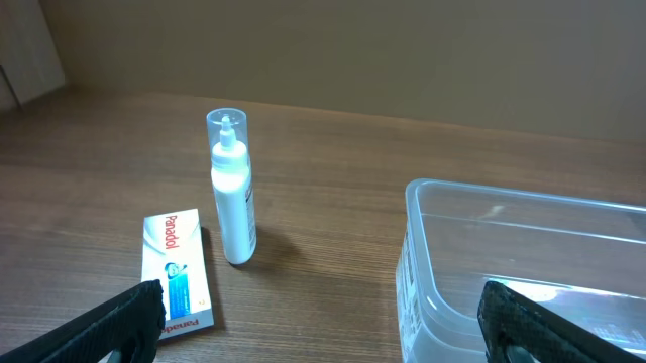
Looking at the frame, which way is the white box at <174, 255> from the bottle, up or down?
down
If the fingers spread to 0.01 metres, is the bottle too wide for them? (Y/N)
Y
